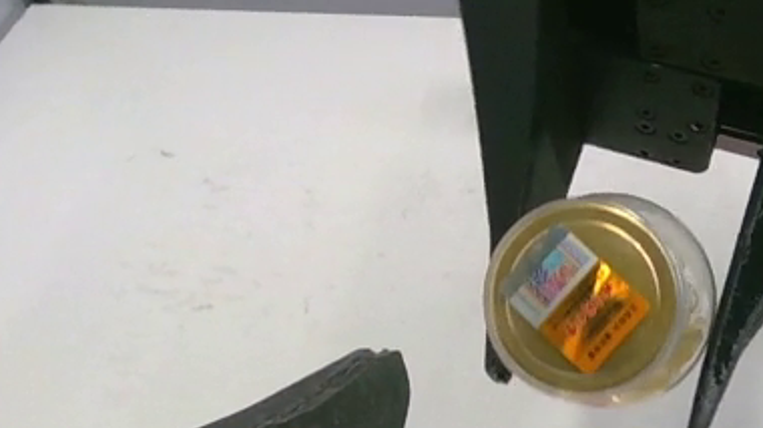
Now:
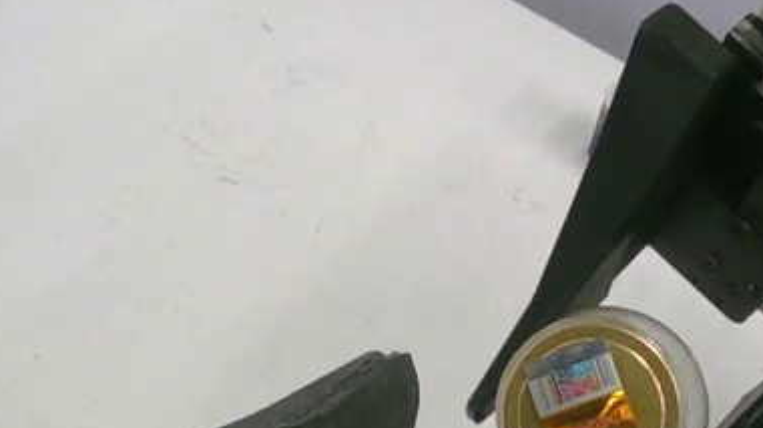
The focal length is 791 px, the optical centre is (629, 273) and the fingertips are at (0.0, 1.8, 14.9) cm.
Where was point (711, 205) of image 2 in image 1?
[619, 68]
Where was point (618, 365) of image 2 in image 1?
[584, 240]
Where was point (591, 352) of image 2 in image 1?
[553, 242]
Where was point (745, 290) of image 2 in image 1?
[692, 133]
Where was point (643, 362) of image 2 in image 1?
[608, 226]
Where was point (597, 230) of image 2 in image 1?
[515, 139]
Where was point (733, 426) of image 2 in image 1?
[736, 256]
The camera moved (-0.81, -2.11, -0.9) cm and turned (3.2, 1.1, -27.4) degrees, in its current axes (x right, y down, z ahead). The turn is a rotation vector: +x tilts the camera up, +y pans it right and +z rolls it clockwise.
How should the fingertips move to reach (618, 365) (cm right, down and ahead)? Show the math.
Same point in image 1: (584, 240)
Lens distortion: small
With the camera's turn undone = (584, 240) rotated by (-3.2, -1.1, 27.4) degrees = (579, 262)
Disparity in y = 262 - 365 = -103 px
Pixels from centre = 262 - 273 = -11 px
Depth = (focal length · move down - pixels from centre · move ahead) / disparity = (791 · (-2.11) - (-11) · (-0.9)) / (-103) = (-1669.01 - 9.9) / (-103) = -1678.91 / (-103) = 16.3 cm
Right of the camera = (x - centre x) · depth / focal length = (618 - 629) · 16.3 / 791 = -0.2 cm
Down from the camera = (y - centre y) · depth / focal length = (365 - 273) · 16.3 / 791 = 1.9 cm
From the fingertips = (right, down, depth) - fingertips = (-0.2, 1.9, 16.3) - (0.0, 1.8, 14.9) = (-0.2, 0.1, 1.4) cm
Is that point where the fingertips would close? maybe
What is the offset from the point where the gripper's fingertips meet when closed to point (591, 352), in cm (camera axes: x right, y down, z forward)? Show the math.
Same point in image 1: (553, 242)
Lens distortion: small
With the camera's turn undone = (553, 242) rotated by (-3.2, -1.1, 27.4) degrees = (551, 249)
Disparity in y = 249 - 352 = -103 px
Pixels from centre = 249 - 273 = -24 px
Depth = (focal length · move down - pixels from centre · move ahead) / disparity = (791 · (-2.11) - (-24) · (-0.9)) / (-103) = (-1669.01 - 21.6) / (-103) = -1690.61 / (-103) = 16.4 cm
Right of the camera = (x - centre x) · depth / focal length = (591 - 629) · 16.4 / 791 = -0.8 cm
Down from the camera = (y - centre y) · depth / focal length = (352 - 273) · 16.4 / 791 = 1.6 cm
From the fingertips = (right, down, depth) - fingertips = (-0.8, 1.6, 16.4) - (0.0, 1.8, 14.9) = (-0.8, -0.2, 1.5) cm
Is that point where the fingertips would close? maybe
